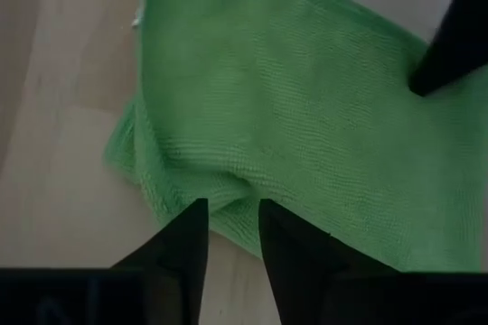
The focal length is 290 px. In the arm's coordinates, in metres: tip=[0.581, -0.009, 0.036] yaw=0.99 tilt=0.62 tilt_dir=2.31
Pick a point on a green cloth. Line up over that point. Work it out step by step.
Green cloth: at (300, 126)
Where the gripper would land: (222, 221)
Error right in the picture ≈ 0.041 m
Error up in the picture ≈ 0.049 m
Picture right, in the arm's axes = (cos(yaw), sin(yaw)) = (cos(0.99), sin(0.99)) = (0.549, 0.836)
Picture up, in the arm's axes = (-sin(yaw), cos(yaw)) = (-0.836, 0.549)
Move = error right × picture right + error up × picture up = 0.041 × (0.549, 0.836) + 0.049 × (-0.836, 0.549) = (-0.018, 0.061) m
Goal = tip + move = (0.581, -0.009) + (-0.018, 0.061) = (0.563, 0.052) m
Length of the move = √((-0.018)² + 0.061²) = 0.064 m
Lined up before the move (within 0.02 m)? 0.064 ≥ 0.02, so no
